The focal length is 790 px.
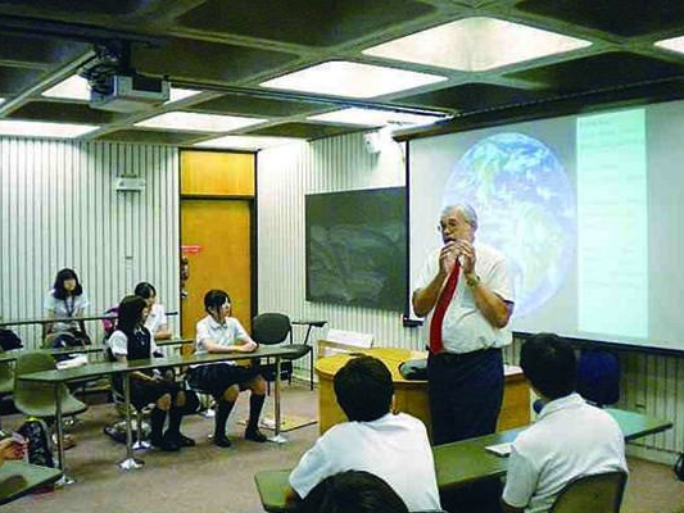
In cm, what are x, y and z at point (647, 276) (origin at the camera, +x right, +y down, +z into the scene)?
(188, 12, 489)

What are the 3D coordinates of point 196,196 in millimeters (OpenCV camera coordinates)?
(-1580, -650, 8555)

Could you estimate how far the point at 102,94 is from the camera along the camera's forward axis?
13.8 feet

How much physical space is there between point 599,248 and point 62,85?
147 inches

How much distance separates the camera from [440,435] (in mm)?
3688

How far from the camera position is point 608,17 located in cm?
385

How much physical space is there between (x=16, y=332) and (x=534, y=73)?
5.42 metres

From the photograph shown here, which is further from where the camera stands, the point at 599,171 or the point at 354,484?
the point at 599,171

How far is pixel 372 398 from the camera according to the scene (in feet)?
7.67

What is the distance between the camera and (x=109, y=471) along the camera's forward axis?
5033mm

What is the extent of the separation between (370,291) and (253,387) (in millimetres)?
1811

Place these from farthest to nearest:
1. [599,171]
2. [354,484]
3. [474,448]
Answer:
[599,171], [474,448], [354,484]

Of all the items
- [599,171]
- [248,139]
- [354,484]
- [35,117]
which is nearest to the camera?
[354,484]

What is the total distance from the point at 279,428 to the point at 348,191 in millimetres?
2558

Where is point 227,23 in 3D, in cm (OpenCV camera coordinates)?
(-55, -112, 379)

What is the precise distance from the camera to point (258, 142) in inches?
327

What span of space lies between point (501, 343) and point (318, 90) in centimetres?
239

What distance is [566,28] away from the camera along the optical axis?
3.84 meters

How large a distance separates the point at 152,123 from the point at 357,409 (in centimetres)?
508

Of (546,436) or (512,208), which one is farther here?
(512,208)

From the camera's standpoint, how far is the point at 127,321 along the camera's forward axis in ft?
17.8

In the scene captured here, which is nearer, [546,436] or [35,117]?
[546,436]

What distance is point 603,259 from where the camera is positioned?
16.8 feet
